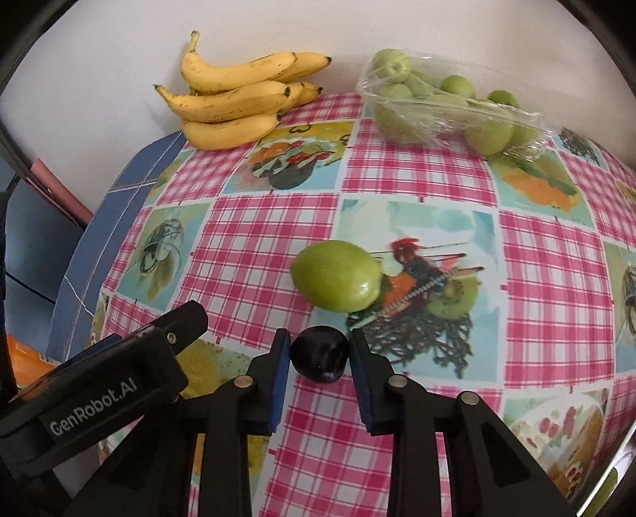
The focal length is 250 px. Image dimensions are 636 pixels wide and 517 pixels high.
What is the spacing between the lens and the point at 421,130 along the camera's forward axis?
0.516 ft

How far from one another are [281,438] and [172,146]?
47.2 centimetres

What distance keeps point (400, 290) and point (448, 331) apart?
0.04 m

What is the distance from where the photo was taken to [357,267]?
119 mm

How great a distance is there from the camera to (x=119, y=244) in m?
0.26

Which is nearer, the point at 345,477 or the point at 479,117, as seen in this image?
the point at 345,477

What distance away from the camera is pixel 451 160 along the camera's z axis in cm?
16.8

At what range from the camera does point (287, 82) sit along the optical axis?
0.24 meters

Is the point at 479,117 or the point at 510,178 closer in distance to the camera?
the point at 479,117

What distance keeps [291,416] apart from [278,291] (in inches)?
3.18

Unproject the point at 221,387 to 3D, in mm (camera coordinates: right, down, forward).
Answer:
(-33, 39, 73)

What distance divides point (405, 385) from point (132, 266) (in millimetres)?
292

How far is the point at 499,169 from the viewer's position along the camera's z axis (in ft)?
0.50

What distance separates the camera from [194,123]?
256mm

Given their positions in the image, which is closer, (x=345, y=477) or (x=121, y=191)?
(x=345, y=477)

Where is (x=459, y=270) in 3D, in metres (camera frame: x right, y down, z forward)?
(0.089, -0.002, 0.133)

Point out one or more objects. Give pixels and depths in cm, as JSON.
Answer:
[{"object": "small dark plum", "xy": [320, 353], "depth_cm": 10.9}, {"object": "checked tablecloth", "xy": [417, 175], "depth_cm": 16.9}, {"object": "loose green fruit", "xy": [336, 275], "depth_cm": 12.0}]

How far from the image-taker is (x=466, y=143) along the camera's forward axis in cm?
16.2
